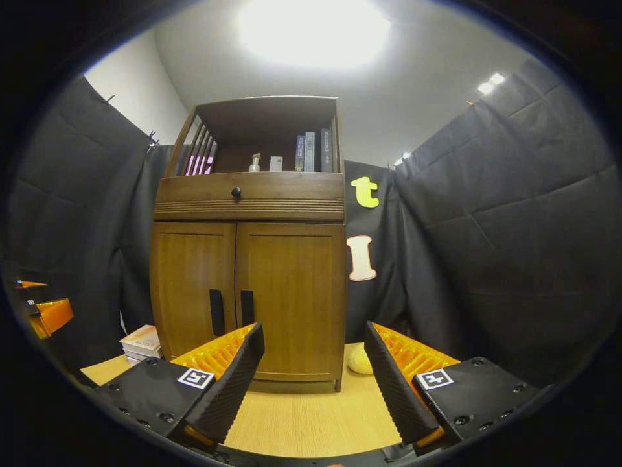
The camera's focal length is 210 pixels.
Input: Is the handles at [216, 311] nearer than 200mm to the camera or not?
Output: No
Input: Out of the spot at [383, 207] and the spot at [173, 307], which is closer in?
Output: The spot at [173, 307]
Input: For this image, determine the depth of the spot at [389, 257].
Output: 1257mm
Input: Give an estimate of the distance between the spot at [169, 270] and the handles at [216, 311].
Output: 201mm
